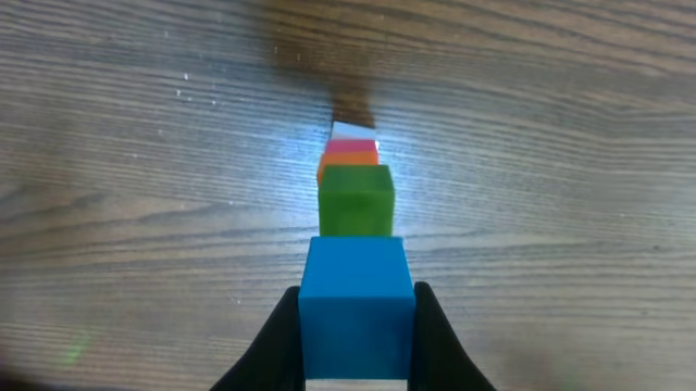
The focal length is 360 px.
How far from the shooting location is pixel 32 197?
0.232 metres

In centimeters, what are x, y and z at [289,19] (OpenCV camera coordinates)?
(-3.0, -9.7, 19.0)

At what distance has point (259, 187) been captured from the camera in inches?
9.03

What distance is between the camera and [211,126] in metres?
0.213

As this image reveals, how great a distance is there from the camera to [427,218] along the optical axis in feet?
0.783

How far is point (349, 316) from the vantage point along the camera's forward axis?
3.22 inches

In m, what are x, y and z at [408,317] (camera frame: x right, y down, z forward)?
(0.014, 0.027, 0.082)

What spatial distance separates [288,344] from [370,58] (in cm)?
16.9

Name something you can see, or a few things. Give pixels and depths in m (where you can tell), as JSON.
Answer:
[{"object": "orange cube", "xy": [348, 158]}, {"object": "small matte blue cube", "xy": [356, 293], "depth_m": 0.081}, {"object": "green cube", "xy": [356, 198], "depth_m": 0.121}]

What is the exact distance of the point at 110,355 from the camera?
0.293 m

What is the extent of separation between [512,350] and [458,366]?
0.269 meters

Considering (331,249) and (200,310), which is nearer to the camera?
(331,249)

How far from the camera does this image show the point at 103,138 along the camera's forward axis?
21.6 centimetres

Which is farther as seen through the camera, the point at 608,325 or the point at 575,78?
the point at 608,325

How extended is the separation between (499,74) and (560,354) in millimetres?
237

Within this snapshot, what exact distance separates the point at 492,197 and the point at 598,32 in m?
0.107

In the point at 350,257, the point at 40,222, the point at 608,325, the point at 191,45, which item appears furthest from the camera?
the point at 608,325

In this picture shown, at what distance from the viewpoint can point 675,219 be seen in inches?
9.44
